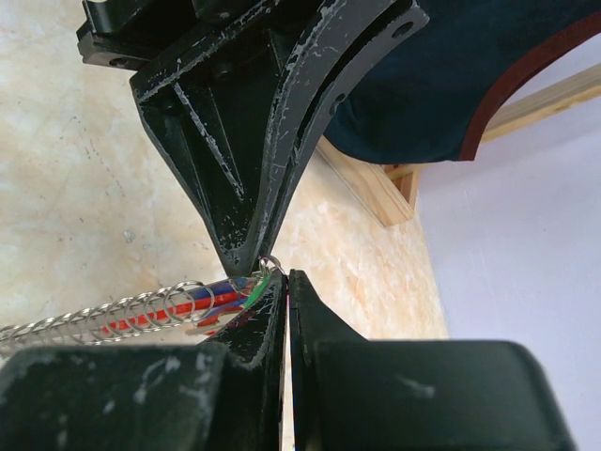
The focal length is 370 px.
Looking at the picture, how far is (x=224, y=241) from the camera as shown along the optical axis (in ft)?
0.50

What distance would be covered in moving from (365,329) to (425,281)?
0.695ft

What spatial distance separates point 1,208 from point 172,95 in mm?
166

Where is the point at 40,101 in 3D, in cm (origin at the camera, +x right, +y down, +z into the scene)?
(-18.4, -9.0, 25.8)

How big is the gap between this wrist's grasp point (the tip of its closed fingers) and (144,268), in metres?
0.17

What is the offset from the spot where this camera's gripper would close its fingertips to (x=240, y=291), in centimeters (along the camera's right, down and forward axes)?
(-2.0, 0.5, 0.0)

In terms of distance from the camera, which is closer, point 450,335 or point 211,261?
point 211,261

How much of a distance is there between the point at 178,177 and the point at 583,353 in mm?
599

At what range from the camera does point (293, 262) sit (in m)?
0.40

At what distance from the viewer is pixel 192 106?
0.434 ft

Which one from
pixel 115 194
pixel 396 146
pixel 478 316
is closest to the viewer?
pixel 115 194

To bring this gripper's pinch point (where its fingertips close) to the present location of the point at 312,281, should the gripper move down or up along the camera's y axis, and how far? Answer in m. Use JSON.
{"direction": "down", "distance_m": 0.039}

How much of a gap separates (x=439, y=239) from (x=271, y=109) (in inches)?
23.98

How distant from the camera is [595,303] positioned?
0.50 meters

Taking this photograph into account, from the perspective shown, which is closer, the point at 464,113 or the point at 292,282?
the point at 292,282

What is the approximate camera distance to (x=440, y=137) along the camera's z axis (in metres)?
0.39

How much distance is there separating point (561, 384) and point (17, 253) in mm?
274

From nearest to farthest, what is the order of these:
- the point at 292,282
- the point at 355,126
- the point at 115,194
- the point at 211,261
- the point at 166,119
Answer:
the point at 292,282, the point at 166,119, the point at 115,194, the point at 211,261, the point at 355,126

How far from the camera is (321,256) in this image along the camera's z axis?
0.44 metres

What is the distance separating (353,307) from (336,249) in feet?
0.25

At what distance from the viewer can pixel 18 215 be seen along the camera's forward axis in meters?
0.23

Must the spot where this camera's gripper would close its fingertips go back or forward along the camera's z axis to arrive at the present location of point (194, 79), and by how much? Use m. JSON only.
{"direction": "back", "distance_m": 0.020}

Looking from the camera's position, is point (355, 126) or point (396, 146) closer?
point (396, 146)

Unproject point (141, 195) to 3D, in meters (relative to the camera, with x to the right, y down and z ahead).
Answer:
(-0.127, -0.026, 0.293)

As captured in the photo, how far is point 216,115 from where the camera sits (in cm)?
13.8

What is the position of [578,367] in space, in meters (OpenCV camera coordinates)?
(0.389, 0.194, 0.507)

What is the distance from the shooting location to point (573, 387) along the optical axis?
19.93 inches
